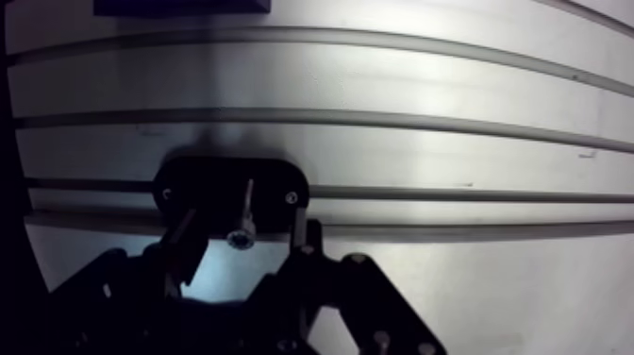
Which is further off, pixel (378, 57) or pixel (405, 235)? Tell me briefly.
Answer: Pixel (405, 235) sits farther back.
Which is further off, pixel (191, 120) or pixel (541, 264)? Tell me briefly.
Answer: Pixel (541, 264) sits farther back.
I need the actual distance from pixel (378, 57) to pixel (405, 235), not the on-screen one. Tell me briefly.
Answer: Looks like 12.2 cm.
